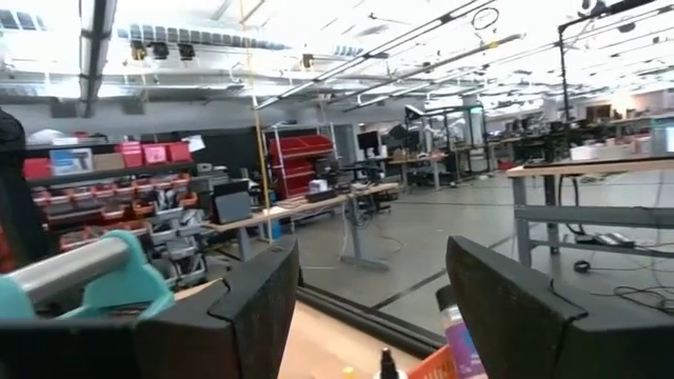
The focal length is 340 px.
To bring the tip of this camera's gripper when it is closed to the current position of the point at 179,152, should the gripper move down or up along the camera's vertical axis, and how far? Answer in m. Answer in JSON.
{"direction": "up", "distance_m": 0.270}

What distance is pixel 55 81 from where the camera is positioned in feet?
12.69

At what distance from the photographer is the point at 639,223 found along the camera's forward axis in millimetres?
1925

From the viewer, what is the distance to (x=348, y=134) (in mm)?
5379

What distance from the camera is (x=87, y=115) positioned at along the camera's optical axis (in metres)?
4.21

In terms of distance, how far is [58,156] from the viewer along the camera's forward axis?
1.86 meters

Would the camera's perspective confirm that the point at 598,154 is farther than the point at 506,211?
No

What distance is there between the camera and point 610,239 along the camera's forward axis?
2320mm

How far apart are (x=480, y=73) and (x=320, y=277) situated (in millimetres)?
4262

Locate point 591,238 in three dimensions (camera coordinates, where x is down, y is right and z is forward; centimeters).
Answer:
(34.2, 181.7, 242.3)

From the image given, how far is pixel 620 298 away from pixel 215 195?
2562 mm

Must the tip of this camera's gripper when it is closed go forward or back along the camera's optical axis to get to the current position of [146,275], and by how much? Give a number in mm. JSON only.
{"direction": "forward", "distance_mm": 151}

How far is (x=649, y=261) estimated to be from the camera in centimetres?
240.9

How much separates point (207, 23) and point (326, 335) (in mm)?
4011

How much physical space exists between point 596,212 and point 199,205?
8.358 ft

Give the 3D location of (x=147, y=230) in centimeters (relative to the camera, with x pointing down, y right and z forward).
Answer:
(23.5, -114.5, 203.2)

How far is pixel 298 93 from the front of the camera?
529.2 centimetres

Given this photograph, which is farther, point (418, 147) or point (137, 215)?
point (418, 147)

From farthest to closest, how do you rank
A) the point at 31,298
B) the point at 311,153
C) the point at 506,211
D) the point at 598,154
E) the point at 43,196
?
1. the point at 311,153
2. the point at 506,211
3. the point at 598,154
4. the point at 43,196
5. the point at 31,298

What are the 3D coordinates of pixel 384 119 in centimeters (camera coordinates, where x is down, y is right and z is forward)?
(-118.8, 77.0, 566.6)

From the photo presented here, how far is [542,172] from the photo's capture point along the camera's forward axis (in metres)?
2.22

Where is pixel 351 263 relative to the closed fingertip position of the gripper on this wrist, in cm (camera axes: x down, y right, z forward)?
(70.6, 11.5, 328.2)

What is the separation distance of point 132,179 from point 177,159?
28.8cm

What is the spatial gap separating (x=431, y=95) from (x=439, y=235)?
277.1 cm

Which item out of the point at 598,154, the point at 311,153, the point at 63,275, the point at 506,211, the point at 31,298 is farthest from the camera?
the point at 311,153

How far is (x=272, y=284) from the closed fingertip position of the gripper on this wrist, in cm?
4.1

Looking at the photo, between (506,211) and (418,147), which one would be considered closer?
(506,211)
